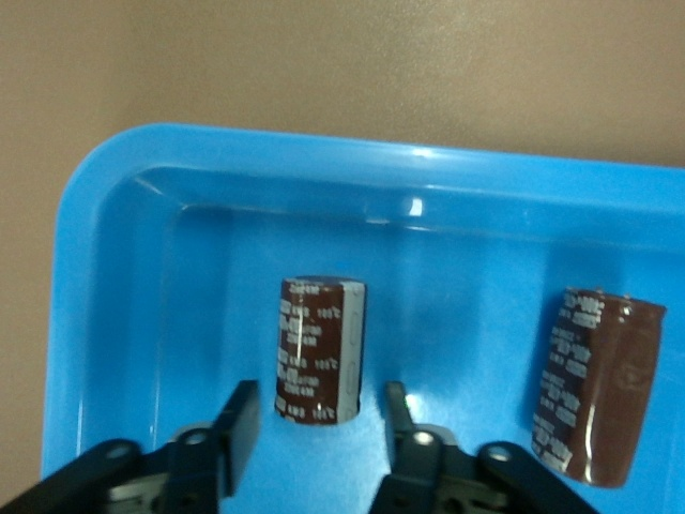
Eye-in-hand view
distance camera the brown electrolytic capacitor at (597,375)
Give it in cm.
13.1 cm
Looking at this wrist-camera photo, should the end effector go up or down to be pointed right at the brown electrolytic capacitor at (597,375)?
Up
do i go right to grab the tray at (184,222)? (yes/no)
No
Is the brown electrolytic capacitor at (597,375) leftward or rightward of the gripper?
Right
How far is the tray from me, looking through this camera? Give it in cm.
15.6 cm
